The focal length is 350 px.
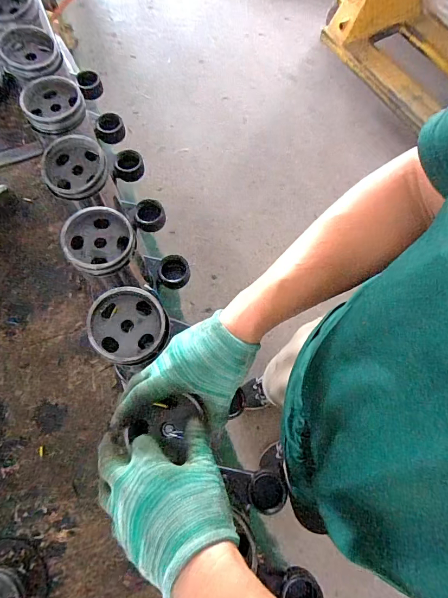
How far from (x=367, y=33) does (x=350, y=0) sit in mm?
160

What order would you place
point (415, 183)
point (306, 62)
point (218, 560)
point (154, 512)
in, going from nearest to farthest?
point (218, 560)
point (154, 512)
point (415, 183)
point (306, 62)

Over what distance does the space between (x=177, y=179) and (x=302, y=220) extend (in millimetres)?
590

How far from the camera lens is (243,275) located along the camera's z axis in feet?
4.852

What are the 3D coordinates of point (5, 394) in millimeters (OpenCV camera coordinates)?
(-358, 156, 572)

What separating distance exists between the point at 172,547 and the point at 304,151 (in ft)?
5.578

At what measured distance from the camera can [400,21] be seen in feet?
5.485

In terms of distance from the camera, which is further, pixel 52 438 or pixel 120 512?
pixel 52 438

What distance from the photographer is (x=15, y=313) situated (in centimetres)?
61.4

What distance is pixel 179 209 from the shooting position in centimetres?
154.7

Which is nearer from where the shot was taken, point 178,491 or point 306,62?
point 178,491

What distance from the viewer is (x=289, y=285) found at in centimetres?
35.7

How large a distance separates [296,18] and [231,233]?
1.331 meters

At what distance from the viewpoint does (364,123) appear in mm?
1624

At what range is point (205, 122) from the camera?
167.1cm

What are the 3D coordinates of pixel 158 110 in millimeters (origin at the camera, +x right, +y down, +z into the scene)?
(-312, -894, 1659)

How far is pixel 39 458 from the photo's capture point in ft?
1.782

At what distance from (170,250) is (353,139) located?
99.6 centimetres

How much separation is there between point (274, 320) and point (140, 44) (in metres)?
2.004

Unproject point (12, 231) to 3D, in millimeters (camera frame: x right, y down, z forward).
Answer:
(-400, -128, 662)

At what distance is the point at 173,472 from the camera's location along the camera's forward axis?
0.306 m

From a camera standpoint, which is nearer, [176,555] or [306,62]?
[176,555]

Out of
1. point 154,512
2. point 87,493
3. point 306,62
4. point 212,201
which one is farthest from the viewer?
point 306,62
